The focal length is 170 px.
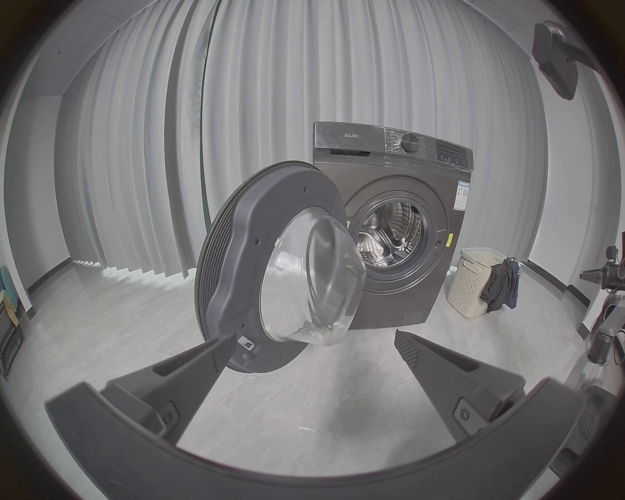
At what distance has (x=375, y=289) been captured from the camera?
64.2 cm

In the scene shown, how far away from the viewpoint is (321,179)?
0.319 m

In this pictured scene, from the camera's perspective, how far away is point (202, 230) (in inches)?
39.47

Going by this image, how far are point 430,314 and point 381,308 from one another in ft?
1.358

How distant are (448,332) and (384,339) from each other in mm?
369

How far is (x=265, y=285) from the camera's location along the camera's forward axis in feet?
0.787

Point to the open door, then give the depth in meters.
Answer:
(274, 267), 0.241 meters

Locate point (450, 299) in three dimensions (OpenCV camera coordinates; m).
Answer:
(0.873, 0.318, 0.862)

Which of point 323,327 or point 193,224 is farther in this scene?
point 193,224

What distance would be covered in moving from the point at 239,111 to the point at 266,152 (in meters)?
0.312

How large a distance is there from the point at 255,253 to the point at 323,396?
1.908 feet

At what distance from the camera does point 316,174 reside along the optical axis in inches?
11.76

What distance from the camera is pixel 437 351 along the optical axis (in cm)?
6.1

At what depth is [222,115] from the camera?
0.783m

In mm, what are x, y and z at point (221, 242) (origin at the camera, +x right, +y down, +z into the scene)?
(-112, -9, 196)

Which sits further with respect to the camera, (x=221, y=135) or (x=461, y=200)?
(x=221, y=135)

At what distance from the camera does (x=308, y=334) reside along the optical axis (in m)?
0.254

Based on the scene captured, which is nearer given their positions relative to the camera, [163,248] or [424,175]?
[424,175]

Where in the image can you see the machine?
(391, 228)
